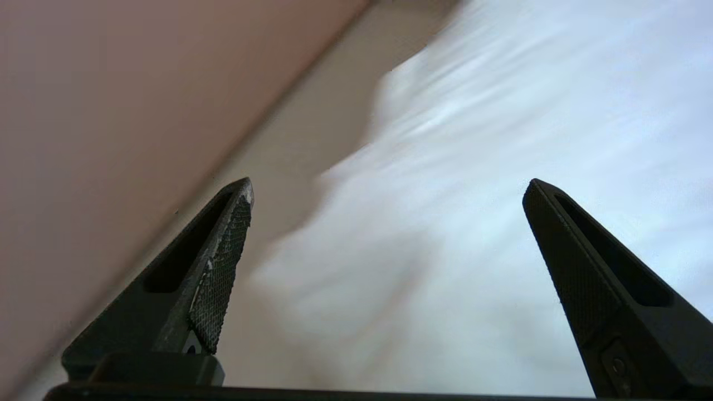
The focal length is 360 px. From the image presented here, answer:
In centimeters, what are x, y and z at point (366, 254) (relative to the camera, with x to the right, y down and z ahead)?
(0.9, 7.0, 50.4)

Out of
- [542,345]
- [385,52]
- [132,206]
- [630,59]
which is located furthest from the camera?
[385,52]

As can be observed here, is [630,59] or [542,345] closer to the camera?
[542,345]

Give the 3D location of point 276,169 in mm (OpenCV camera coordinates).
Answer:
(-310, -132, 1348)

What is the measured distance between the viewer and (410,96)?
66.5 cm

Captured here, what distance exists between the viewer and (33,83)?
71.9cm

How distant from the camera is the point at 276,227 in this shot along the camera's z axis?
116.4cm

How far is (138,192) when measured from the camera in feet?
3.377

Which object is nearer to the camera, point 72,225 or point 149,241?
point 72,225

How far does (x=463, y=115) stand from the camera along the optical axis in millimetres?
578

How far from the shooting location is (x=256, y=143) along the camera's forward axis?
143.1cm

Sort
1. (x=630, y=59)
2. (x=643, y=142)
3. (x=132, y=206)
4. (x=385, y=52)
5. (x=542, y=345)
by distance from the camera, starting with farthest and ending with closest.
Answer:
(x=385, y=52) → (x=132, y=206) → (x=630, y=59) → (x=643, y=142) → (x=542, y=345)

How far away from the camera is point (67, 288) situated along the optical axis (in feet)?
2.915

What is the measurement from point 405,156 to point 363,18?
6.141ft

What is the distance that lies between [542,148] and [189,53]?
103.3 cm

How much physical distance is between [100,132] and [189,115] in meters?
0.297

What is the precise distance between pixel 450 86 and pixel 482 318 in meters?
0.403

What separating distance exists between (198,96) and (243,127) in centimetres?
27.3

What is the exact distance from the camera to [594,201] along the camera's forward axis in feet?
1.450

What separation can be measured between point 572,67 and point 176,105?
1037 millimetres

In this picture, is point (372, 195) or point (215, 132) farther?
point (215, 132)

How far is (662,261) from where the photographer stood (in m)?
0.396

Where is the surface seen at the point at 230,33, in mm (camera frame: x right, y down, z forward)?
(-440, -583, 1221)
